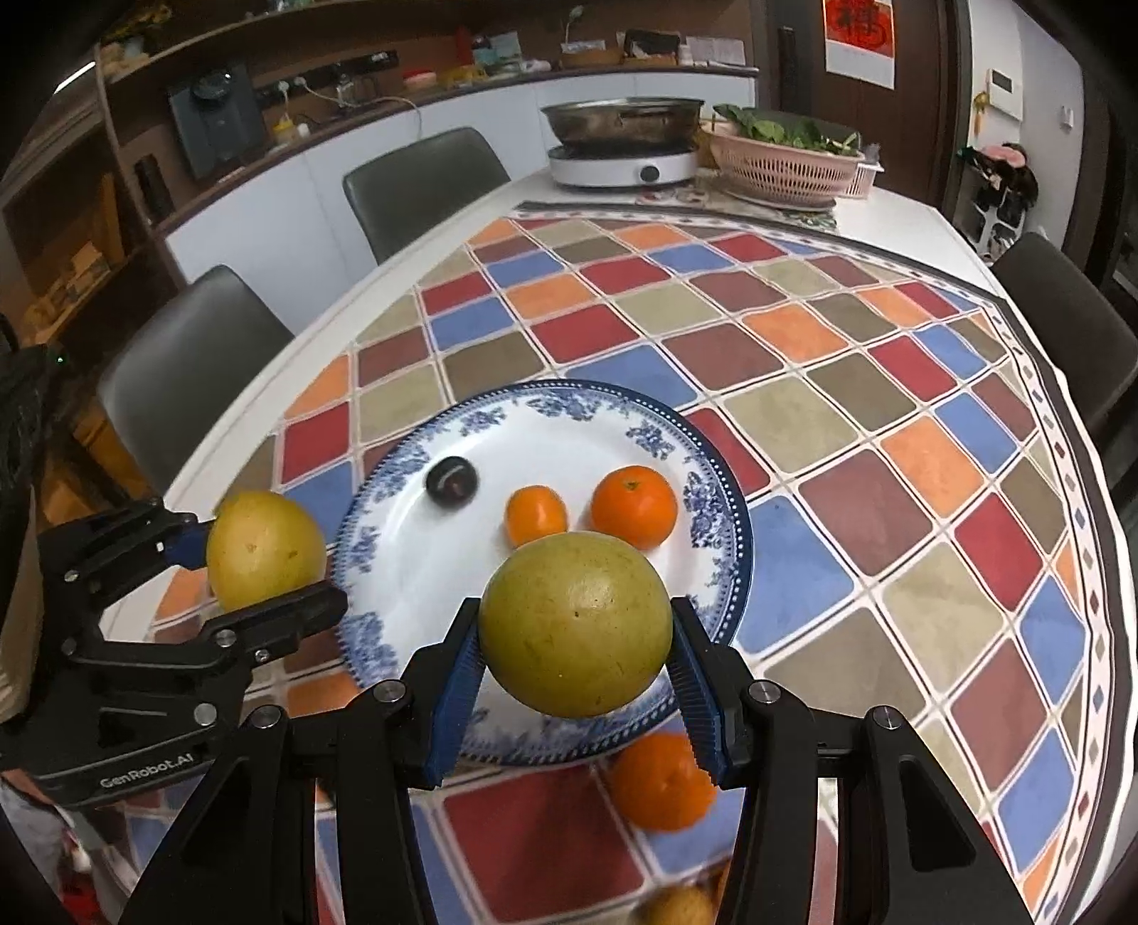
- In a mirror-image copy of this photo, is the yellow fruit located at (267, 547) to the right or left of the green fruit located at (575, 617)?
- Right
- If this photo were rotated 90 degrees clockwise, would the green fruit located at (575, 617) be above or below the yellow fruit located at (267, 547)?
- Below
